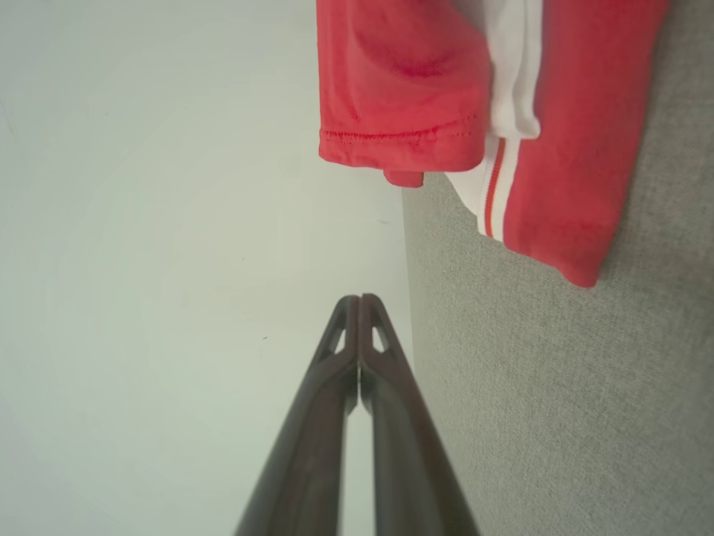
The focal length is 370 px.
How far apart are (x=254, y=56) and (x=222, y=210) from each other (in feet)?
0.638

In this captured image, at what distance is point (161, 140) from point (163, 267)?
166 mm

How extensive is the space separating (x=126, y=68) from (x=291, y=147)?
0.206 meters

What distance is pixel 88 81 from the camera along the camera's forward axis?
451mm

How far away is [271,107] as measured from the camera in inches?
19.30

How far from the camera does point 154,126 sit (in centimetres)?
47.7

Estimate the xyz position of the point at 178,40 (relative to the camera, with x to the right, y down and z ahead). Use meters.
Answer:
(-0.209, -0.266, 0.454)

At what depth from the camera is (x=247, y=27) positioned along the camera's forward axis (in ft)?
1.524

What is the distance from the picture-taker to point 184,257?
0.524m

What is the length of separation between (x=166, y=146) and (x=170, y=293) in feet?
0.646

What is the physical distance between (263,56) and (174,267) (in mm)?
298

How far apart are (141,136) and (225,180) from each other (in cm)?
10.9

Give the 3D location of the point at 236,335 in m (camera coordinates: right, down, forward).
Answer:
(-0.180, 0.102, 0.557)

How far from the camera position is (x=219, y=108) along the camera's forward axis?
48.3 centimetres

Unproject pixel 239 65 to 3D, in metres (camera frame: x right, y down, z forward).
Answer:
(-0.143, -0.247, 0.474)

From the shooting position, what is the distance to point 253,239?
53.0 centimetres

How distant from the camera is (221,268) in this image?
0.534 metres

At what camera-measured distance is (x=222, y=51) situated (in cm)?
46.6
